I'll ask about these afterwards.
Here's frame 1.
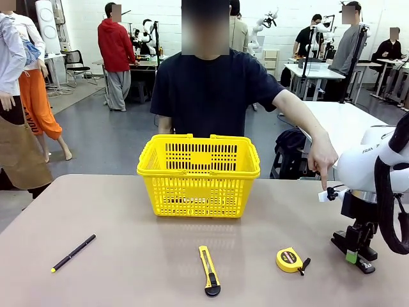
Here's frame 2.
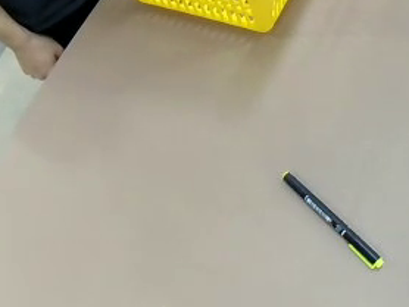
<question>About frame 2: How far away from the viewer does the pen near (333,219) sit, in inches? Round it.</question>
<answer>About 20 inches.</answer>
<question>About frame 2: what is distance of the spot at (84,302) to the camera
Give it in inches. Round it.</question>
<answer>About 21 inches.</answer>
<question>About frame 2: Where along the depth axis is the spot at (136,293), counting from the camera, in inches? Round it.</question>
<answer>About 20 inches.</answer>
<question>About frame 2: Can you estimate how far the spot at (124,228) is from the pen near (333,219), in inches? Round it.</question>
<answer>About 8 inches.</answer>
